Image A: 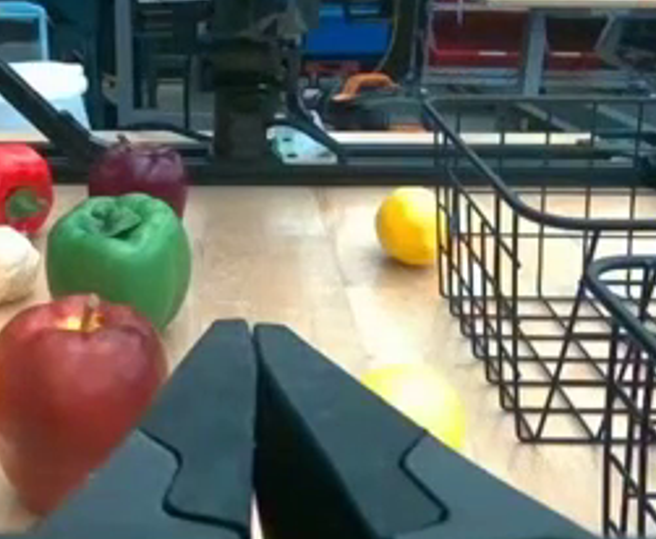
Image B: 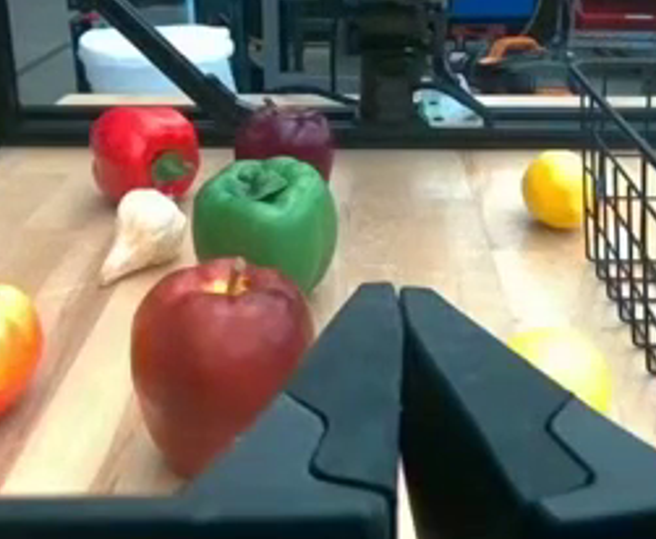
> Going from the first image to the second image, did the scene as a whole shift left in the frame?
no
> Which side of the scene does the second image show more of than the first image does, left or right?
left
